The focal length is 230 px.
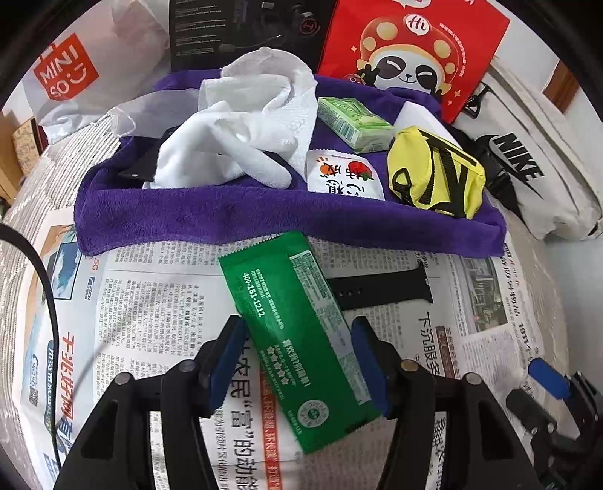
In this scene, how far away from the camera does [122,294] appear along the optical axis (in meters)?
0.116

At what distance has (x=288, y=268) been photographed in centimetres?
13.6

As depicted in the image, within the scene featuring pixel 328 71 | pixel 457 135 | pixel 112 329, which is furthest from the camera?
pixel 457 135

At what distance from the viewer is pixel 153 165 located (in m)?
0.121

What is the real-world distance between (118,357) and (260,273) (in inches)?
4.20

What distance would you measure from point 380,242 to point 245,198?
94 millimetres

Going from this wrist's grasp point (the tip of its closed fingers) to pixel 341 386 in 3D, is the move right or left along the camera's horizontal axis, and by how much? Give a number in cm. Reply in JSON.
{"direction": "right", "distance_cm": 2.4}

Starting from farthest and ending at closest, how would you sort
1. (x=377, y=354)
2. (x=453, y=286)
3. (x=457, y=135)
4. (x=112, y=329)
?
(x=457, y=135), (x=453, y=286), (x=112, y=329), (x=377, y=354)

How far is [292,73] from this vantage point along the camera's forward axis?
5.64 inches

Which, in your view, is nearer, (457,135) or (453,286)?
(453,286)

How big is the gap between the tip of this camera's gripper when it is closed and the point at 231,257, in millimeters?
55

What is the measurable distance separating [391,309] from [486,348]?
108mm

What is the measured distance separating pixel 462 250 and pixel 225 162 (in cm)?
20.4

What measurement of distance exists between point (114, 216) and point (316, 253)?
137 millimetres

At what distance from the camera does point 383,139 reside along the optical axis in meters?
0.195

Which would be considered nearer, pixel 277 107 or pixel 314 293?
pixel 314 293

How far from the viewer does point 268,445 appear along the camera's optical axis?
9.6 cm

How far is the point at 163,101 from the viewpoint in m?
0.153

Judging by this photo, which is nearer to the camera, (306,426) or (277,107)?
(306,426)

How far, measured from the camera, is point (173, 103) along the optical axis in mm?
158

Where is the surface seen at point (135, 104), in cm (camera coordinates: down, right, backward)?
(-14.3, -14.7, -13.3)

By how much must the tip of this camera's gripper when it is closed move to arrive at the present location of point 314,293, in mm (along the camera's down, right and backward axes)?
(-17, 10, -2)

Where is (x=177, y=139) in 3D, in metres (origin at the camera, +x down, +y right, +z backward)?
(-0.069, -0.068, -0.104)

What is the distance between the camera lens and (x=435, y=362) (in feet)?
0.425

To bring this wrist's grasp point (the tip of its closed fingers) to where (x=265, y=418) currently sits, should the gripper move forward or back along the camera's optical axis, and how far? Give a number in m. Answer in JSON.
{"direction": "back", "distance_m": 0.027}

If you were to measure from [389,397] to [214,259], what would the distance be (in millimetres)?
120

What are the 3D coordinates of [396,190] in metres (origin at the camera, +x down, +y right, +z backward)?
(-0.053, 0.074, -0.156)
